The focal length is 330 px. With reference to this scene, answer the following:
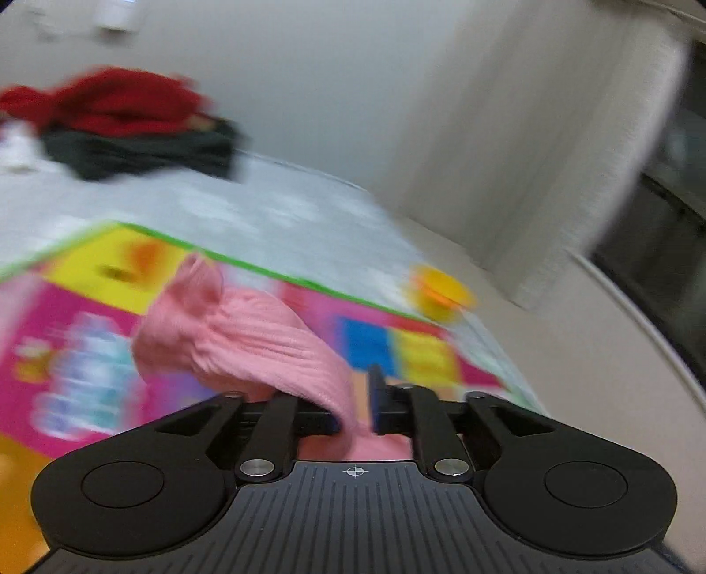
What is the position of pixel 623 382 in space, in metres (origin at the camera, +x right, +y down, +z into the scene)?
(1.221, 0.391, 1.097)

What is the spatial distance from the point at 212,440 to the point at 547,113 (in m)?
2.015

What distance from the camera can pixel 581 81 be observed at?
1.221 m

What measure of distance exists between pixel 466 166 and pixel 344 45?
0.847 meters

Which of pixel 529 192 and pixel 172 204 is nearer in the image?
pixel 172 204

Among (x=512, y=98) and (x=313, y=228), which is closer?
(x=313, y=228)

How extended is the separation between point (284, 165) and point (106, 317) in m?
0.894

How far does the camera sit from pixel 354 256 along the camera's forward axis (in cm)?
72.2

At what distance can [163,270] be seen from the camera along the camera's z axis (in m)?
0.399

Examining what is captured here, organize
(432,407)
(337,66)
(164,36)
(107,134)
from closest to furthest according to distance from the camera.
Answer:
(432,407)
(107,134)
(164,36)
(337,66)

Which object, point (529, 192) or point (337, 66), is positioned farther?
point (529, 192)

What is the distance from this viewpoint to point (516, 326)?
49.99 inches

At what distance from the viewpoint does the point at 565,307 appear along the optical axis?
1422 mm

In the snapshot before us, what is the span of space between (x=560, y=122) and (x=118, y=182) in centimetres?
193.5

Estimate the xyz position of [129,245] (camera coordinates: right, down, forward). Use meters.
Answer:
(-0.310, -0.069, 0.387)

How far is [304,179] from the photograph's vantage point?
1023 millimetres

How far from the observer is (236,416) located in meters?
0.086

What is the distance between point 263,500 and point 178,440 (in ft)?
0.094

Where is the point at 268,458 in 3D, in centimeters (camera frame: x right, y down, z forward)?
(-1.8, 3.6, 6.6)

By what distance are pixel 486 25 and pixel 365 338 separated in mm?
1452

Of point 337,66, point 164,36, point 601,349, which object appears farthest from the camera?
point 601,349

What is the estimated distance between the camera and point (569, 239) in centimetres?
139.4

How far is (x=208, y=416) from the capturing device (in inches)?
3.31
